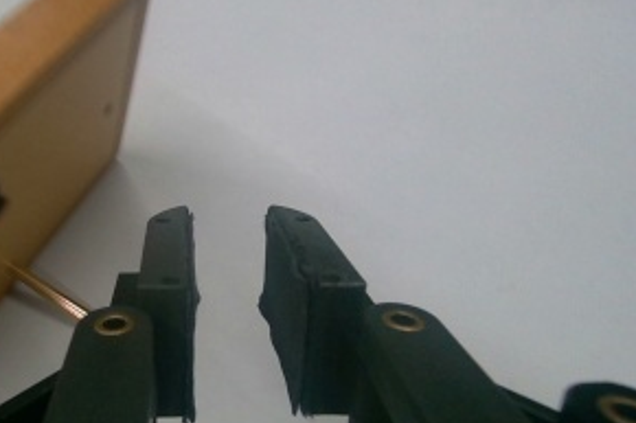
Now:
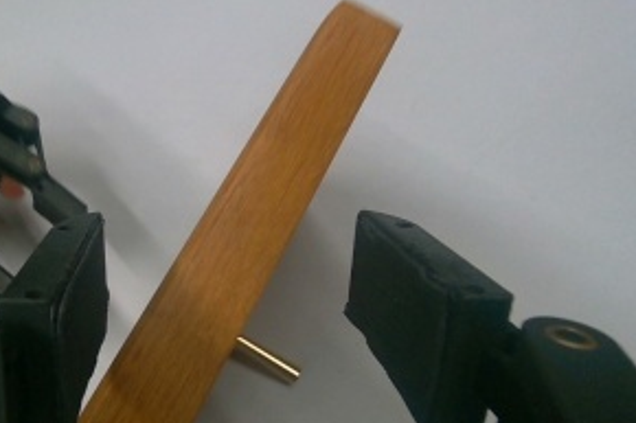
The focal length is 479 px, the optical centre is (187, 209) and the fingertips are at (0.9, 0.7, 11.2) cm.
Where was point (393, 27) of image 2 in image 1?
out of view
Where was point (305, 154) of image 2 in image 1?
[50, 31]
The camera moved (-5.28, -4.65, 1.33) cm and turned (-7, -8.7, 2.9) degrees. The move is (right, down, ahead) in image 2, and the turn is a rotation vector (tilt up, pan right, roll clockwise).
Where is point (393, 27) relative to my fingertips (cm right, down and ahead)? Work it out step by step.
Same point in image 1: out of view, so can't triangulate
Estimated depth ≈ 13.5 cm
Right of the camera = (x − centre x) × depth / focal length = (393 − 187) × 13.5 / 479 = 5.8 cm
Down from the camera = (y − centre y) × depth / focal length = (27 − 209) × 13.5 / 479 = -5.1 cm
Offset = (right, down, depth) − fingertips = (5.8, -5.1, 13.5) − (0.9, 0.7, 11.2) = (4.9, -5.8, 2.3) cm
If I closed now, would that point be between the fingertips? no
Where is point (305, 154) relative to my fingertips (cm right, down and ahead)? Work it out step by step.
Same point in image 1: (50, 31)
Lens distortion: small
With the camera's turn undone = (50, 31) rotated by (7, 8.7, -2.9) degrees = (110, -26)
Shift in x = 110 − 305 = -195 px
Pixels from centre = 110 − 187 = -77 px
Depth = (focal length × move right − pixels from centre × move ahead) / shift = (479 × (-5.28) − (-77) × 1.33) / (-195) = (-2529.12 − (-102.41)) / (-195) = -2426.71 / (-195) = 12.4 cm
Right of the camera = (x − centre x) × depth / focal length = (305 − 187) × 12.4 / 479 = 3.1 cm
Down from the camera = (y − centre y) × depth / focal length = (154 − 209) × 12.4 / 479 = -1.4 cm
Offset = (right, down, depth) − fingertips = (3.1, -1.4, 12.4) − (0.9, 0.7, 11.2) = (2.2, -2.1, 1.2) cm
If I closed now, would that point be between the fingertips? no
